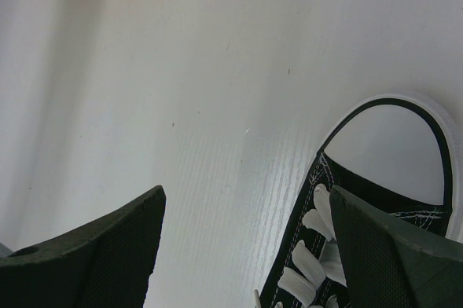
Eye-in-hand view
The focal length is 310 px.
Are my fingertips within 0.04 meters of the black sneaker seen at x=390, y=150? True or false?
False.

